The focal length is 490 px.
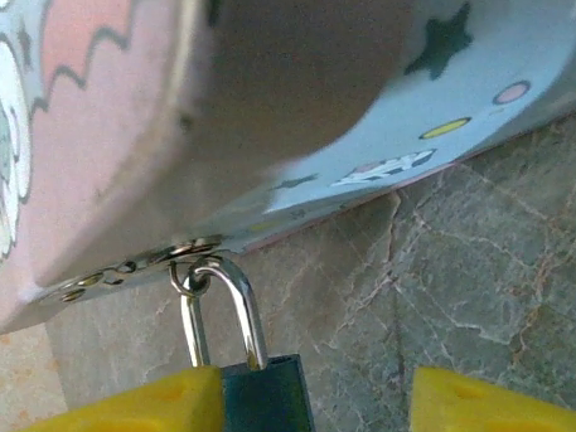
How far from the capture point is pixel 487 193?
93 mm

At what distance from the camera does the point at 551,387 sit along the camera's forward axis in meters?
0.089

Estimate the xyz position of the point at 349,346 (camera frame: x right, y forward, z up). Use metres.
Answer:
(0.017, 0.136, -0.036)

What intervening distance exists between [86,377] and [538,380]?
41.8cm

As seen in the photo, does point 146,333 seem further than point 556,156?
Yes

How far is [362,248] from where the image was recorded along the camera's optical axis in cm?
12.4

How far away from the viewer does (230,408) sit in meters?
0.098

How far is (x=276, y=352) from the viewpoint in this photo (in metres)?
0.167

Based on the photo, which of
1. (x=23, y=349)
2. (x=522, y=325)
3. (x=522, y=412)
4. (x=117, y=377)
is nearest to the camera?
(x=522, y=412)

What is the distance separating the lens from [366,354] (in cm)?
13.1

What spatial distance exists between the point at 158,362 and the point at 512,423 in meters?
0.229

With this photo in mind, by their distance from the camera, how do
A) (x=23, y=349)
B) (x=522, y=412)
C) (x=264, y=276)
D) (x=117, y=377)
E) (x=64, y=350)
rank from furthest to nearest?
(x=23, y=349) → (x=64, y=350) → (x=117, y=377) → (x=264, y=276) → (x=522, y=412)

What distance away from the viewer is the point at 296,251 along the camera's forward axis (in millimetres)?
148

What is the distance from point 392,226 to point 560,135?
1.73 inches

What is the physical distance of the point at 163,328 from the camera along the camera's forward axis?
254 millimetres

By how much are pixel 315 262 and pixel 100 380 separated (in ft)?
1.021

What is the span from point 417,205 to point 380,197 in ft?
0.036

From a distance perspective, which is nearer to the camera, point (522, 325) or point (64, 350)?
point (522, 325)

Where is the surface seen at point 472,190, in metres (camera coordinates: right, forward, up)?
(0.037, 0.096, 0.005)

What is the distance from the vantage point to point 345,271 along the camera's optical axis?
0.430ft

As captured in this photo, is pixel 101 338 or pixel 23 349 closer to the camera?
pixel 101 338

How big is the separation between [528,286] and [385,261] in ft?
0.119

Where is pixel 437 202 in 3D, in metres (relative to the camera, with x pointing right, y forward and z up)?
(0.032, 0.103, 0.003)
